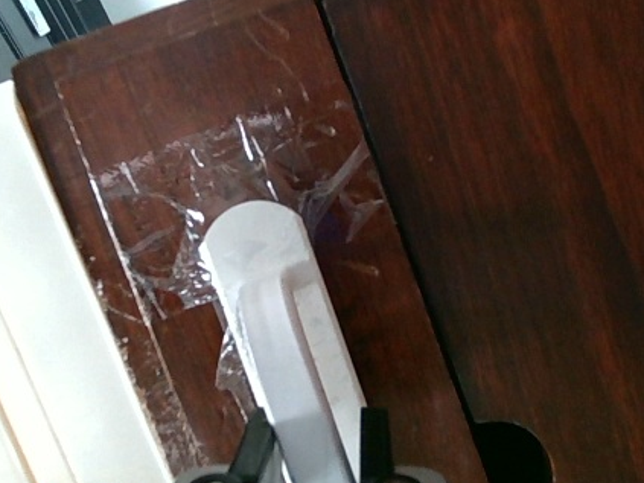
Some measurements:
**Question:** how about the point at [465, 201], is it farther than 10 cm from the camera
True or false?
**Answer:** true

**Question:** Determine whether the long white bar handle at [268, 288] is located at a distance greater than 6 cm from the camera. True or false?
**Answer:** true

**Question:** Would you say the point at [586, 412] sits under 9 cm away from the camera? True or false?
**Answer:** false

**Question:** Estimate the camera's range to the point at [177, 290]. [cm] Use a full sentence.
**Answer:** The range from the camera to the point at [177, 290] is 18.7 cm.

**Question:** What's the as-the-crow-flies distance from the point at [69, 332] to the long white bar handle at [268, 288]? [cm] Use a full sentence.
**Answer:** Between the point at [69, 332] and the long white bar handle at [268, 288], the distance is 7.4 cm.

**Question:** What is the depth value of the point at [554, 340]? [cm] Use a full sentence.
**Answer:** The range from the camera to the point at [554, 340] is 19.2 cm.

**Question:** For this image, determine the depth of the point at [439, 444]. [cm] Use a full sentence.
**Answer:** The distance from the camera to the point at [439, 444] comes out to 19.3 cm.

